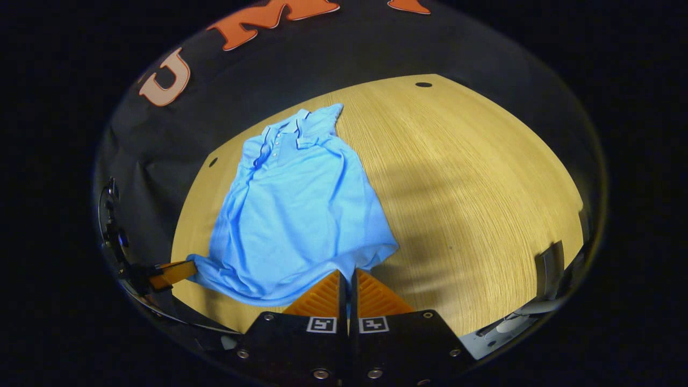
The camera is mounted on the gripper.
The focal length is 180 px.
[INFO] nearer to lens (pixel [415, 168] / pixel [477, 269]): Pixel [477, 269].
[INFO] nearer to lens (pixel [343, 305] / pixel [487, 236]): Pixel [343, 305].
[INFO] nearer to lens (pixel [332, 174] / pixel [478, 259]): Pixel [478, 259].
[INFO] viewer distance to pixel [206, 248]: 27.3 centimetres.
[INFO] pixel [478, 259] distance from pixel [332, 174]: 23.8 centimetres.
